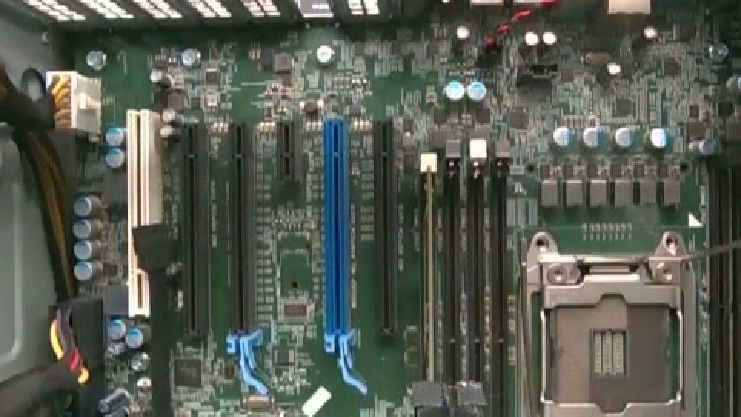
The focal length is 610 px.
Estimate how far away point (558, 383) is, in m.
0.261
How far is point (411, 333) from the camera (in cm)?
26.5
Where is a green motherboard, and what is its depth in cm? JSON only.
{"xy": [289, 139], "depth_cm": 25.6}
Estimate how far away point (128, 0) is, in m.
0.233
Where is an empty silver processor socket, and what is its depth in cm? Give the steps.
Location: (608, 348)
Opposite edges: (521, 348), (697, 348)
Apparent span = 697 - 521 = 176 px
True span ≈ 7.7 cm
Depth = focal length · true span / apparent span = 610 · 7.7 / 176 = 26.7 cm
